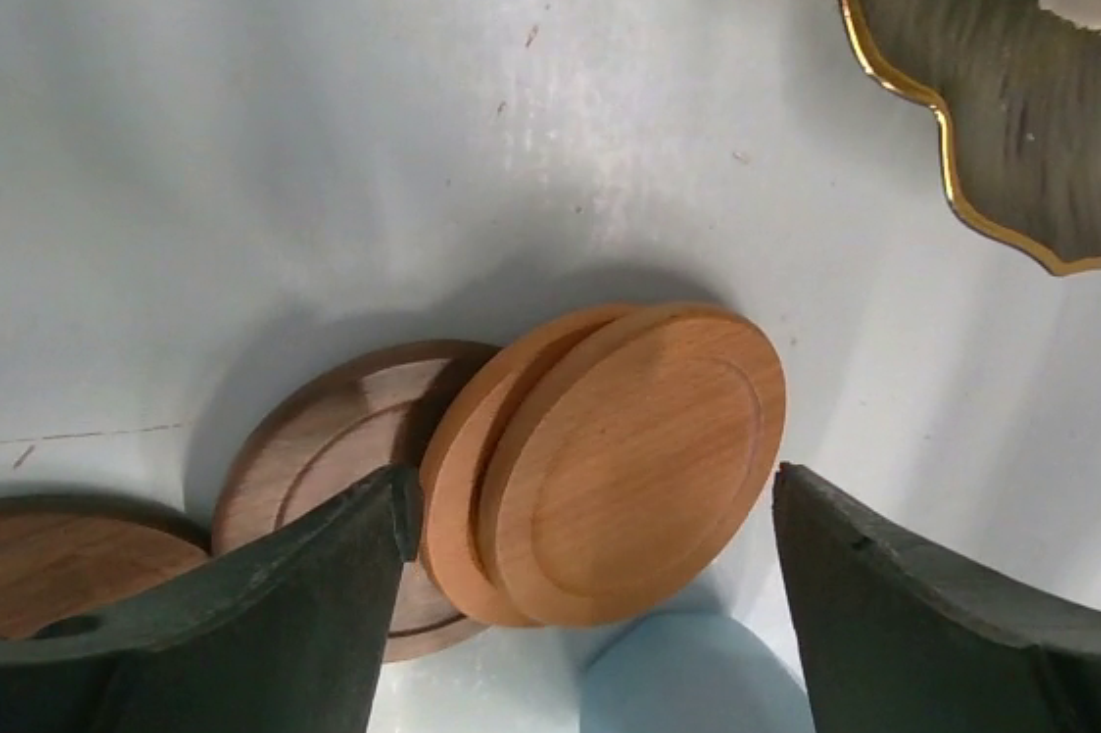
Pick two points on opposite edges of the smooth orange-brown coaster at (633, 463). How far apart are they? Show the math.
Physical size ≈ 8.8 cm
Edge pixels: (510, 596), (757, 328)
Apparent size = √((757 - 510)² + (596 - 328)²) = 364 px
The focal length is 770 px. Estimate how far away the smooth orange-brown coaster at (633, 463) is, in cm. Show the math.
Depth = focal length × physical size / apparent size = 770 × 8.8 / 364 = 18.6 cm
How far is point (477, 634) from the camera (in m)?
0.22
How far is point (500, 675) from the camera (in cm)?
23.7
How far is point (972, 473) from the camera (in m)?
0.28
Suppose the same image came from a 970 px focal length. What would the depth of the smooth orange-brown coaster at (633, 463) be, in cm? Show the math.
Depth = focal length × physical size / apparent size = 970 × 8.8 / 364 = 23.5 cm
